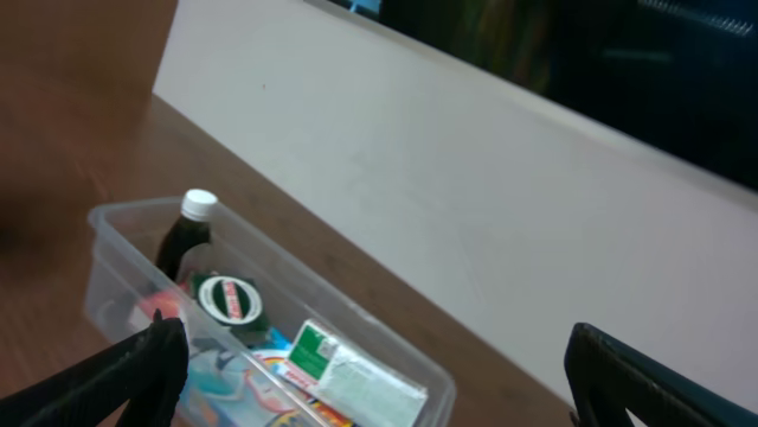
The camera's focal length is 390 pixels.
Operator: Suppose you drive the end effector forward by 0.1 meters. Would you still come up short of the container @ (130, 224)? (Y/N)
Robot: Y
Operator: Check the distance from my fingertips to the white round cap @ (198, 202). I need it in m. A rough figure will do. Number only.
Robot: 0.31
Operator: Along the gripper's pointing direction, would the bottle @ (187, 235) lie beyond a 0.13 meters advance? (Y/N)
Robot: Y
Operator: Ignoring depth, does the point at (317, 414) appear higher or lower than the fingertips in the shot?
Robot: lower
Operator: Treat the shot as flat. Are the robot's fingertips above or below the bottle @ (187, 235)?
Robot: below
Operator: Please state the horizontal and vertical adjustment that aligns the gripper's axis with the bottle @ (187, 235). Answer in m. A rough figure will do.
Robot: 0.18 left, 0.10 down
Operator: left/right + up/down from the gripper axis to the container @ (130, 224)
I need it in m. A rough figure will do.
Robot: 0.22 left, 0.08 down
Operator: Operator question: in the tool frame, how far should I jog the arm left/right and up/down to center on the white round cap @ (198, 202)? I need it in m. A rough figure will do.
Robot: 0.17 left, 0.07 down
